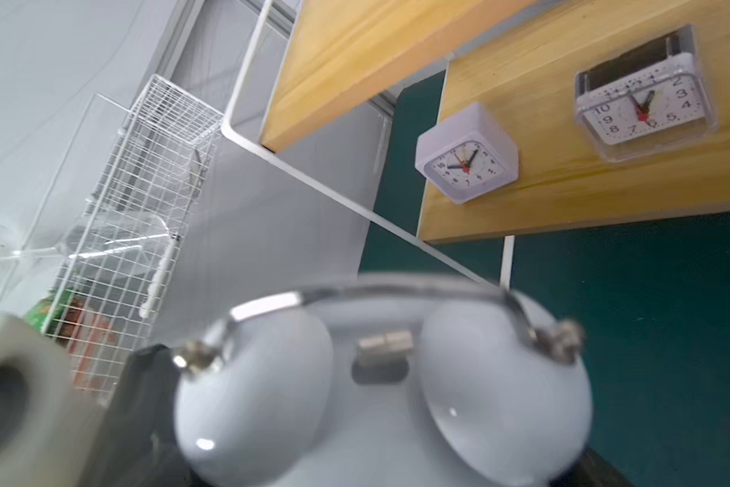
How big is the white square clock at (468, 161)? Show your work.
Real size ~ 6.4 cm
Edge pixels: (445, 119), (486, 192)
Size in the image = sqrt((486 - 445)**2 + (192 - 119)**2) = 84 px
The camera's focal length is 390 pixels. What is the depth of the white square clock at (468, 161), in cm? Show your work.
Depth = focal length * real size / size in the image = 390 * 6.4 / 84 = 29.7 cm
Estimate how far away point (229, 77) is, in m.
0.61
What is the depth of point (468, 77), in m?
0.38
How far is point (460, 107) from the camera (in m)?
0.38
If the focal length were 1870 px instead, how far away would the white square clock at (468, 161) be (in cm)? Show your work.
Depth = focal length * real size / size in the image = 1870 * 6.4 / 84 = 142.5 cm
